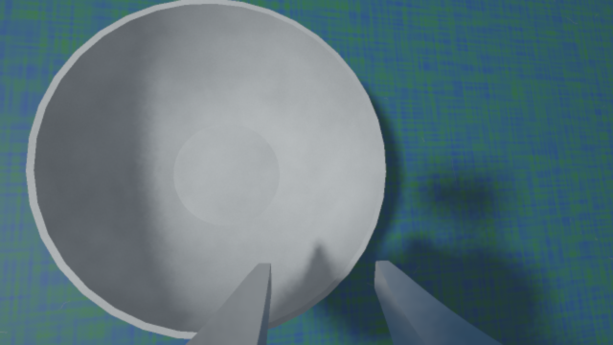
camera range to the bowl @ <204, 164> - 22.4 cm
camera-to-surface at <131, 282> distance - 16.8 cm
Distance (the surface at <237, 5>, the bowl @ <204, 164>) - 10.3 cm
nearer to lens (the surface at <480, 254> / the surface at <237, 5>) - the surface at <237, 5>
